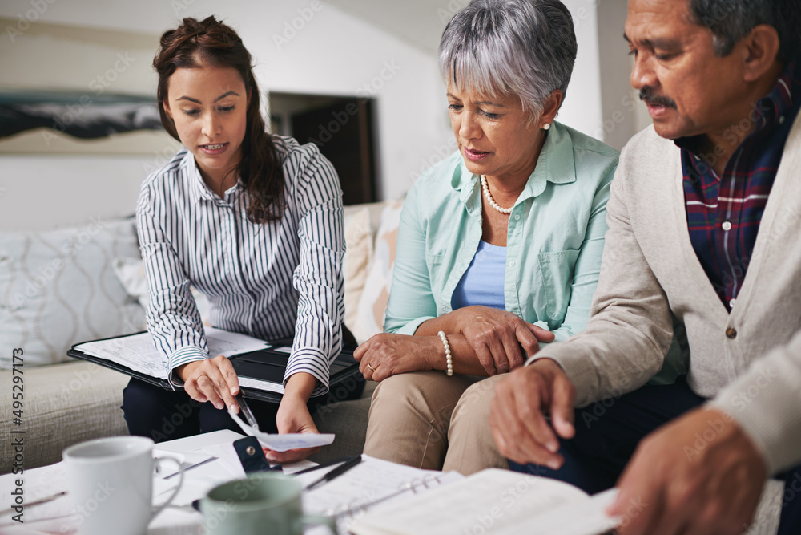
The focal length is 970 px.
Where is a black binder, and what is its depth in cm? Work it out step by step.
Location: (247, 367)
Opposite edges: (66, 353), (357, 370)
Span in pixels = √((357 - 66)² + (370 - 353)²) = 291 px
Physical span ≈ 43.3 cm
Depth = focal length × physical span / span in pixels = 970 × 43.3 / 291 = 144.3 cm
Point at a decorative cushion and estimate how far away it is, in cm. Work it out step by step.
Location: (378, 276)
Opposite edges: (364, 340), (396, 200)
Span in pixels = √((396 - 364)² + (340 - 200)²) = 144 px
Physical span ≈ 28.7 cm
Depth = focal length × physical span / span in pixels = 970 × 28.7 / 144 = 193.3 cm
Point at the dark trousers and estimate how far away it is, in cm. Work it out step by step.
Location: (205, 416)
Opposite edges: (126, 416), (359, 397)
Span in pixels = √((359 - 126)² + (416 - 397)²) = 234 px
Physical span ≈ 36.4 cm
Depth = focal length × physical span / span in pixels = 970 × 36.4 / 234 = 150.9 cm
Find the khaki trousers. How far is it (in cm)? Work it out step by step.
Location: (433, 423)
Opposite edges: (371, 415), (491, 432)
Span in pixels = √((491 - 371)² + (432 - 415)²) = 121 px
Physical span ≈ 16.0 cm
Depth = focal length × physical span / span in pixels = 970 × 16.0 / 121 = 128.3 cm
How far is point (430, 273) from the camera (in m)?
1.502
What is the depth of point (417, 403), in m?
1.303
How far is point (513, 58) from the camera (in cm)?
135.7
